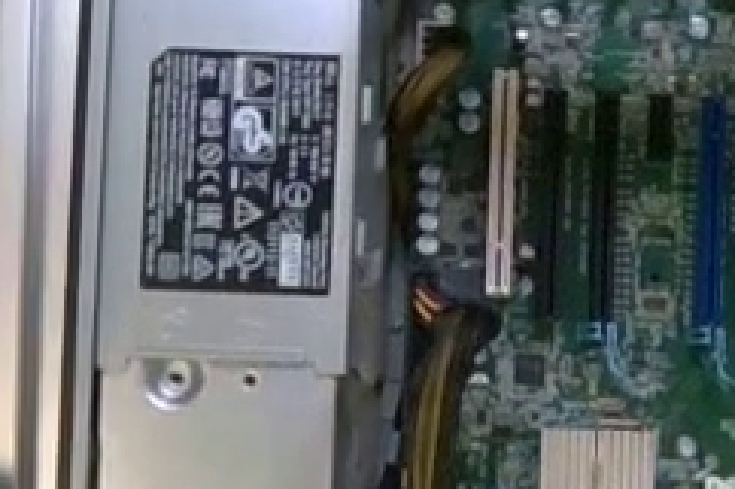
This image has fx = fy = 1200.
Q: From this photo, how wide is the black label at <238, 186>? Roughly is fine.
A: 2 in.
